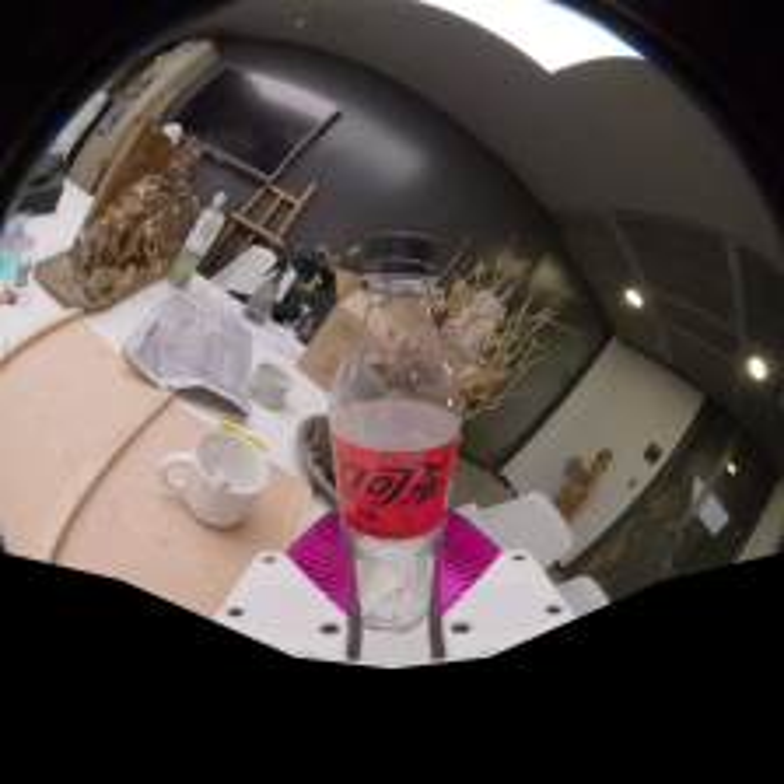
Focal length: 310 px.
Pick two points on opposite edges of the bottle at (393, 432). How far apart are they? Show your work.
Real size ≈ 4.2 cm
Opposite edges: (330, 432), (456, 432)
Size in pixels = 456 - 330 = 126 px
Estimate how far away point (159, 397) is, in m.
0.354
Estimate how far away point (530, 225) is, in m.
2.403
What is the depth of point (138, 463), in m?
0.261
